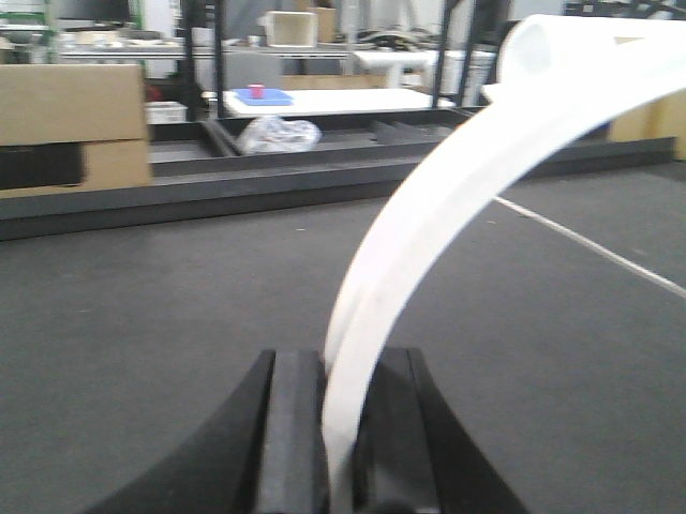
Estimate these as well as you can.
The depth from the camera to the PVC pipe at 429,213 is 9cm.
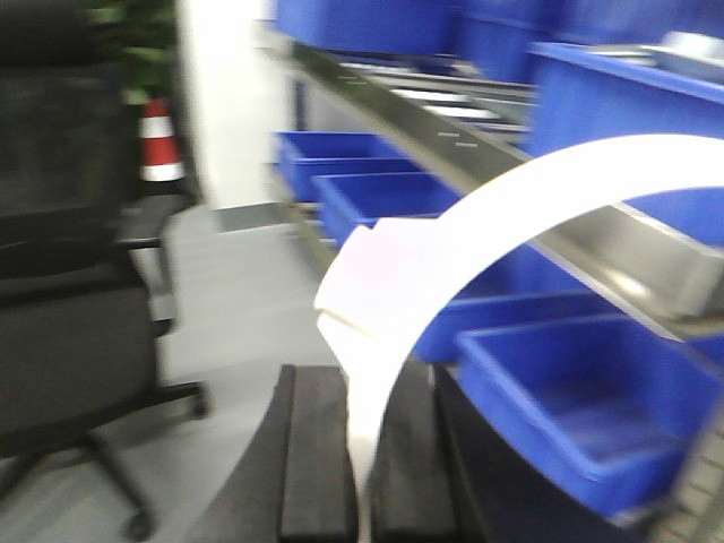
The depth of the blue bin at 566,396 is 106cm.
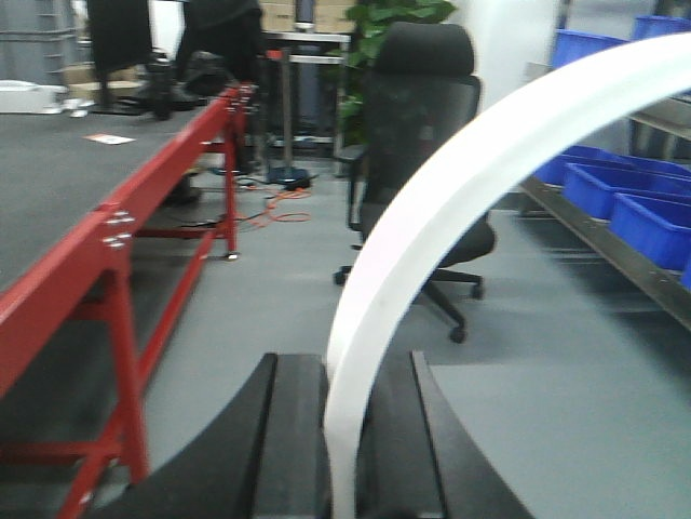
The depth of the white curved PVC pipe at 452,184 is 8cm.
